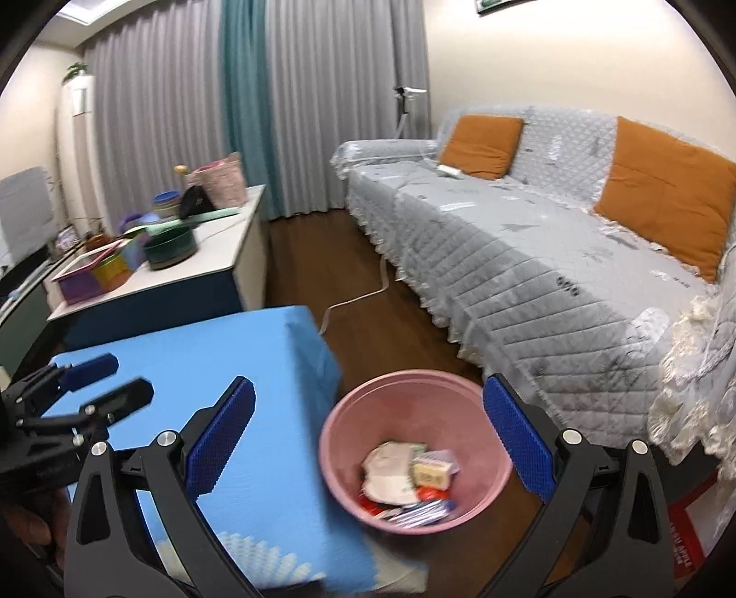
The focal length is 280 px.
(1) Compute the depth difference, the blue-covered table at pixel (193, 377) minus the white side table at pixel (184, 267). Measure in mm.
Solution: -121 millimeters
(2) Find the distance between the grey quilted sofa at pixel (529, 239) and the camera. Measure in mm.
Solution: 500 millimeters
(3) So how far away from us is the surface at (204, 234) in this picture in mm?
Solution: 688 millimeters
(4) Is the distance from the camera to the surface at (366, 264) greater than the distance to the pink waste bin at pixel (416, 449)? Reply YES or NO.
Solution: YES
